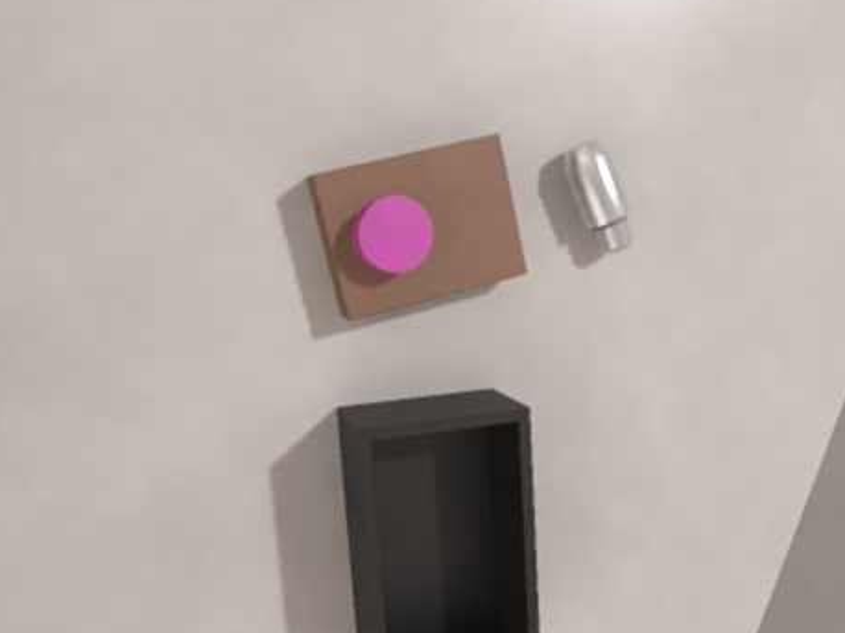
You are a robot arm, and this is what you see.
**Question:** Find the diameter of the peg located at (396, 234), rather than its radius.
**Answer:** 0.03 m

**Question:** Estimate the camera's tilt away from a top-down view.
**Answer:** 16°

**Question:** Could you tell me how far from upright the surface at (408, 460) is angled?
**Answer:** 90°

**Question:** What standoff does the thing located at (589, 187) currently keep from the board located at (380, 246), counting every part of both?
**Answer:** 0.03 m

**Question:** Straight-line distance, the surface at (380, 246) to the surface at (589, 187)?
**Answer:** 0.09 m

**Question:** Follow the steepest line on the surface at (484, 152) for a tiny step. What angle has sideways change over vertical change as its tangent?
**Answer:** 90°

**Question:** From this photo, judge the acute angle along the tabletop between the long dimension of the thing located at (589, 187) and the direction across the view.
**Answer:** 65°

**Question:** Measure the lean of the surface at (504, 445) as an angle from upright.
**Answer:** 0°

